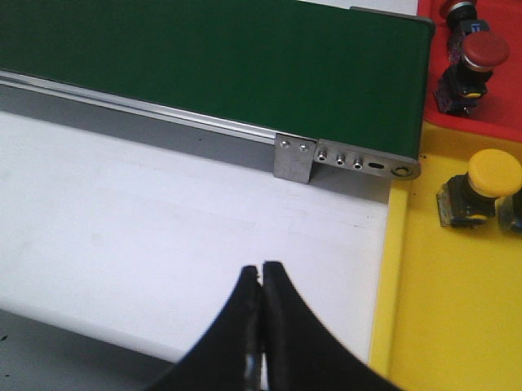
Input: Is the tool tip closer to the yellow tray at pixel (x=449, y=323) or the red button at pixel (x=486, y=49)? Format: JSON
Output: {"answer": "yellow tray"}
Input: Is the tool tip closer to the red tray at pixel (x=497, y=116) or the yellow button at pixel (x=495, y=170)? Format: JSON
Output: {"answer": "yellow button"}
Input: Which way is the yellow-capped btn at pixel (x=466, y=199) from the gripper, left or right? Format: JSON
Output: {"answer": "right"}
